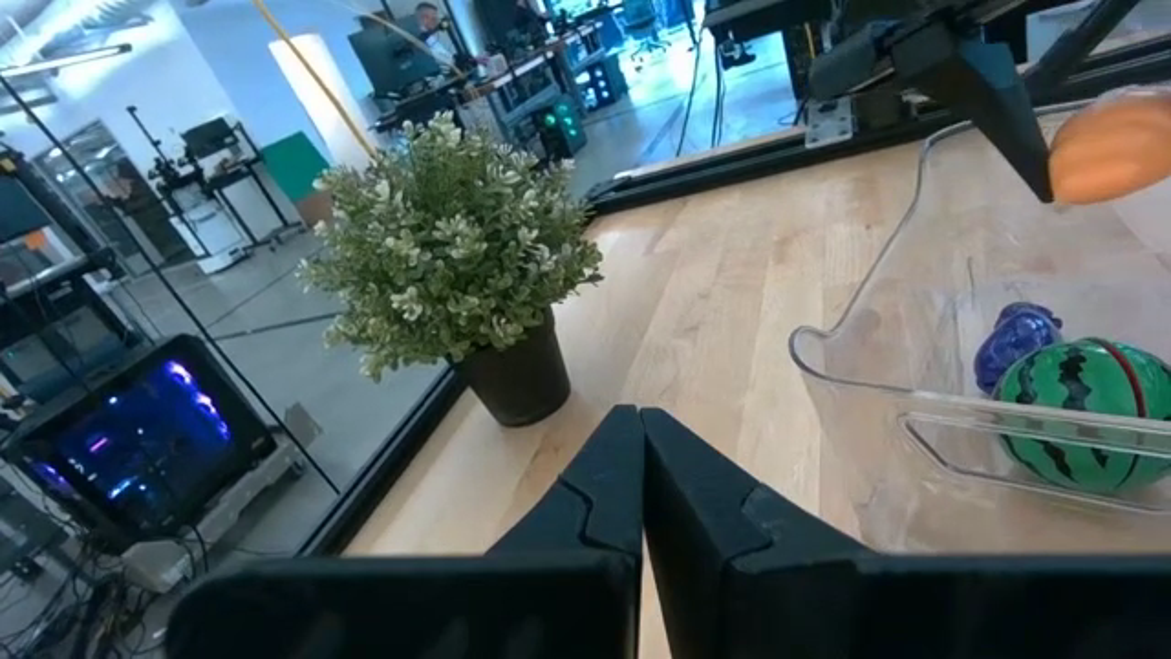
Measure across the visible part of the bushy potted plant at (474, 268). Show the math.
True size ≈ 16.1 cm
Edges: (329, 219), (565, 299)
Apparent size = sqrt((565 - 329)^2 + (299 - 219)^2) = 249 px
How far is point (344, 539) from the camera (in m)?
0.407
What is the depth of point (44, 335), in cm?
234.5
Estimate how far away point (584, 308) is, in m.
0.589
